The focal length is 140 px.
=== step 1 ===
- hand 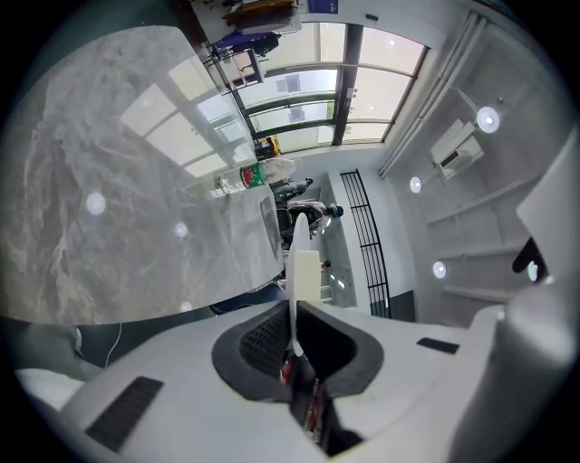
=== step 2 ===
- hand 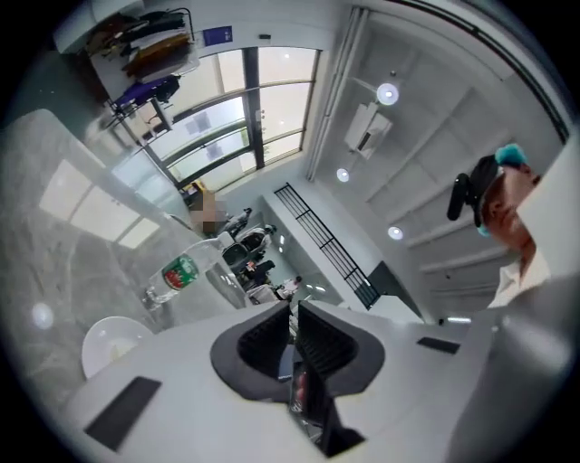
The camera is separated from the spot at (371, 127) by 2.94 meters.
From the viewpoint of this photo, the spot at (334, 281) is 4.78 meters away.
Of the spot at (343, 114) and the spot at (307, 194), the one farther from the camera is the spot at (307, 194).
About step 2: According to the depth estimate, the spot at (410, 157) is 2.99 meters from the camera.
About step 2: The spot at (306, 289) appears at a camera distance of 7.11 meters.
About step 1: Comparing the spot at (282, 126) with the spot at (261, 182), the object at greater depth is the spot at (282, 126).
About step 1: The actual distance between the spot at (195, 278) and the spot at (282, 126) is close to 4.36 meters.
